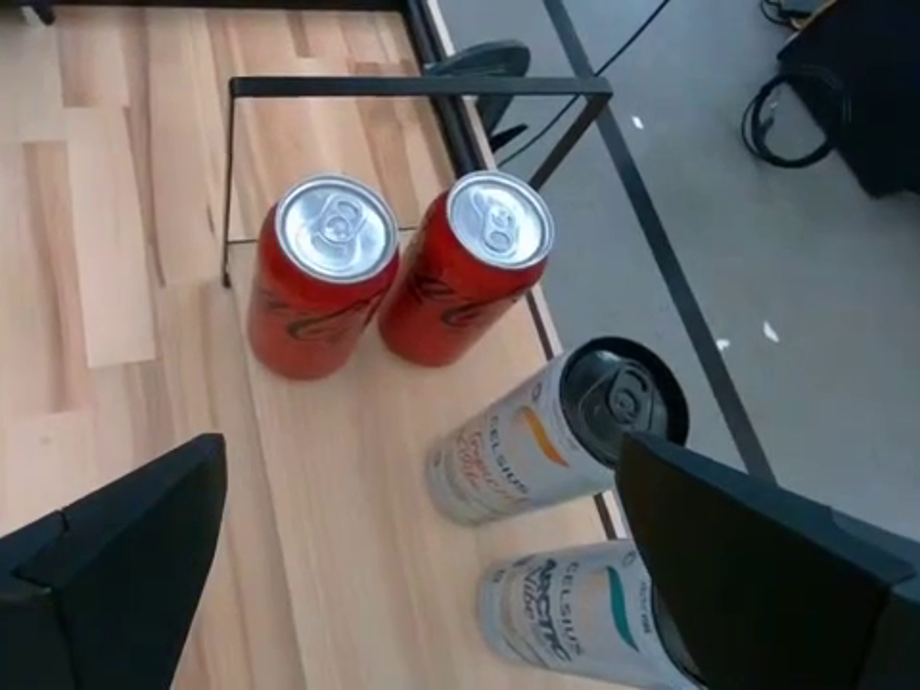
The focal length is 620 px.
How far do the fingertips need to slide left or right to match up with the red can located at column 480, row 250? The left/right displacement of the red can located at column 480, row 250 relative to the tool tip is 39 mm right.
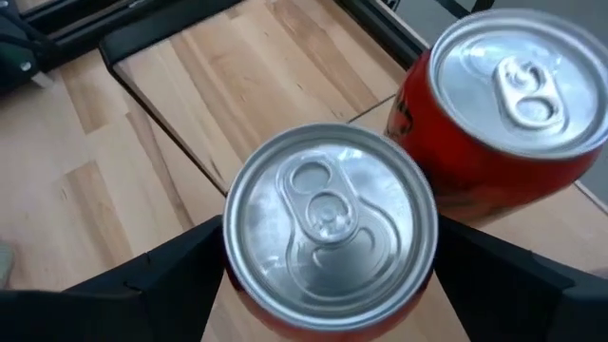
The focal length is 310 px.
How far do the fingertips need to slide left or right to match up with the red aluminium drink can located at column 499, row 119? The left/right displacement of the red aluminium drink can located at column 499, row 119 relative to the tool tip is 46 mm right.
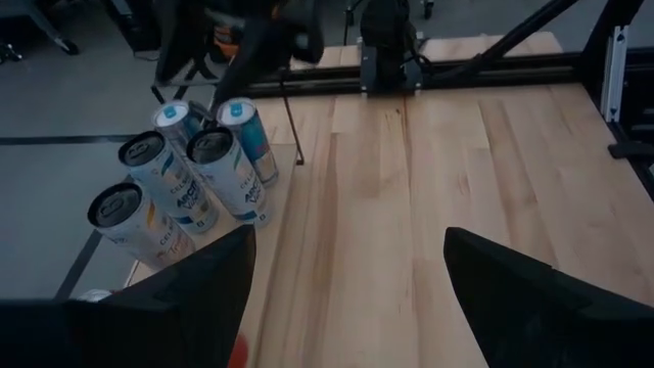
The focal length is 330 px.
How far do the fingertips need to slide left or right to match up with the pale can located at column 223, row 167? The left/right displacement of the pale can located at column 223, row 167 relative to the tool tip is 125 mm left.
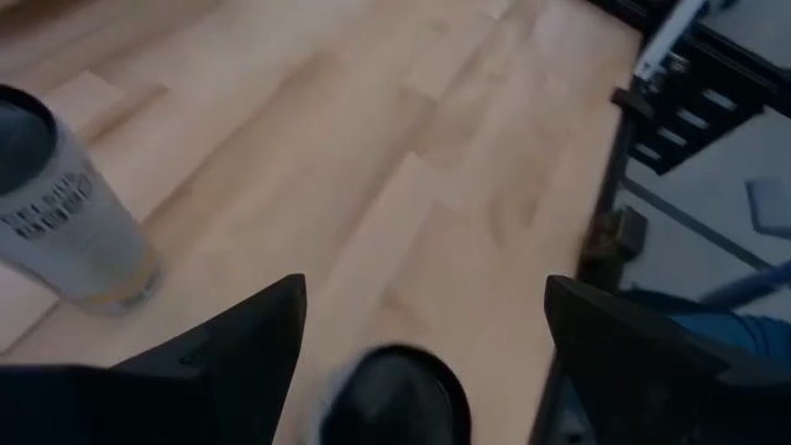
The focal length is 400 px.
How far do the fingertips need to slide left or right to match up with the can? The left/right displacement of the can relative to the tool tip is 159 mm left.
